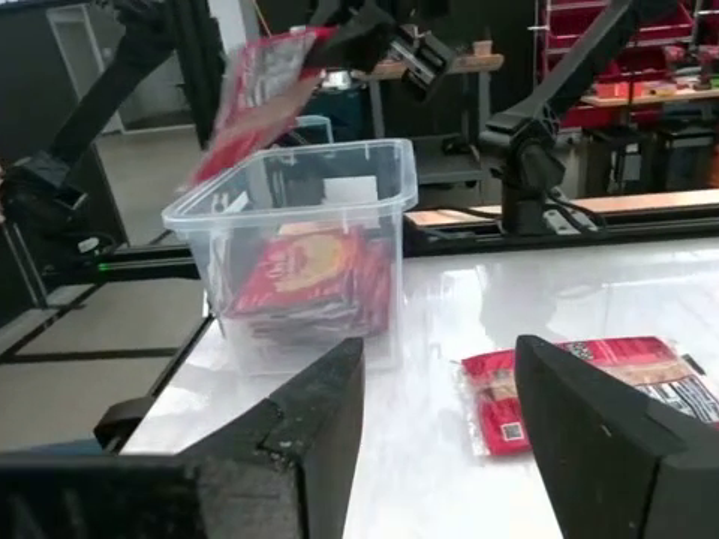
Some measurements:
- I'd like the distance from the camera to the red popcorn bag near 259,86. A rough figure will do. Tell me briefly.
- The depth is 0.4 meters.
- Kindly provide the distance between the red popcorn bag near 259,86 and the surface at 682,154. A rough figure will do. Tell me briefly.
- Roughly 2.8 meters in a straight line.
- What's the range from the camera to the surface at 95,295? A rough figure will do. Tell me briefly.
- The camera is 2.7 meters from the surface at 95,295.
- Report the depth value at the surface at 234,360. A rough figure will do. Tell me briefly.
- 0.4 meters from the camera.
- Could you figure out which of the surface at 131,355 and the surface at 292,192 is farther away? Tell me briefly.
- The surface at 131,355 is further away.
- Estimate the distance from the camera to the surface at 547,48. A rough figure will do. Tell me briefly.
- Roughly 3.5 meters from the viewpoint.
- depth check: the surface at 682,154 vs the surface at 12,379, which is farther
Tell me briefly.
- The surface at 682,154 is farther.
